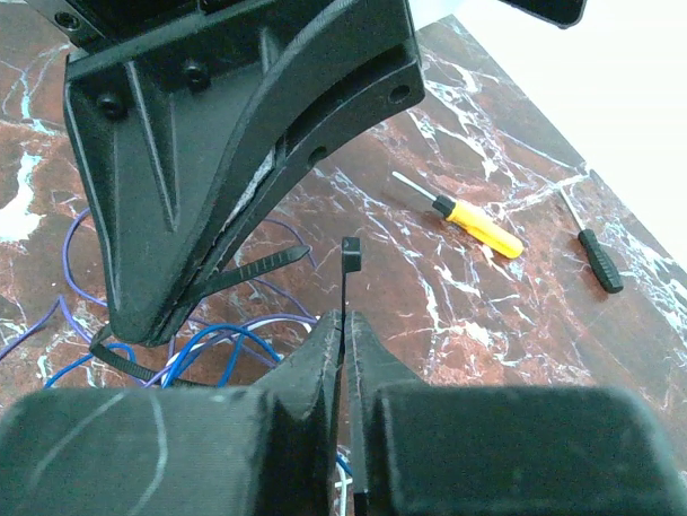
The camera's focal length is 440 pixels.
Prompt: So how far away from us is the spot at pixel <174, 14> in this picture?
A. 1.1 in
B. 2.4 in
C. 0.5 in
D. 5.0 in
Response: D.

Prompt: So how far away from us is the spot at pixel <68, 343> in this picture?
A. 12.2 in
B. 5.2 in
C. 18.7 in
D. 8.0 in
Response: D.

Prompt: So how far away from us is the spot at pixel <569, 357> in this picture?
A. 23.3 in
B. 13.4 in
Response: B.

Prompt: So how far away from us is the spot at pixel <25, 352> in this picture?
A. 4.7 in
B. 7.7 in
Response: B.

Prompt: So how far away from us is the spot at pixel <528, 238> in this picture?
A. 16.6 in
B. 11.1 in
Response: A.

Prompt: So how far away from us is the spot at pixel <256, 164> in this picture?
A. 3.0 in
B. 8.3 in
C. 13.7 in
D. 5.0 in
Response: D.

